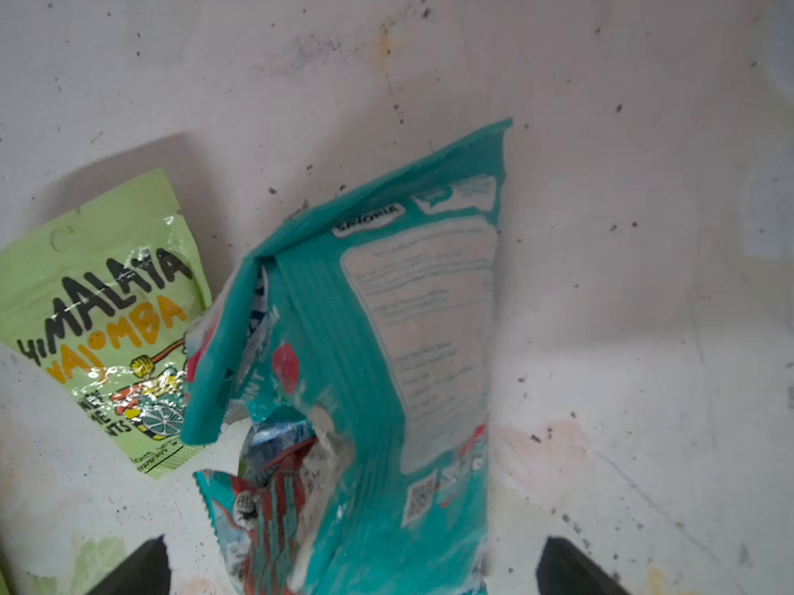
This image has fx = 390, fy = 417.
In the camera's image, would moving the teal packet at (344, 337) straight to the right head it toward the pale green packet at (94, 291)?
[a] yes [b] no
[b] no

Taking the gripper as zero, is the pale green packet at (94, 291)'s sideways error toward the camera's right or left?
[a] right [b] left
[b] left

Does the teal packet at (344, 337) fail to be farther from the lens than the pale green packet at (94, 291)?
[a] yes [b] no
[a] yes

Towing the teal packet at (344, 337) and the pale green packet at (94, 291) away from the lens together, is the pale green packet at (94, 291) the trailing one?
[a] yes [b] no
[b] no

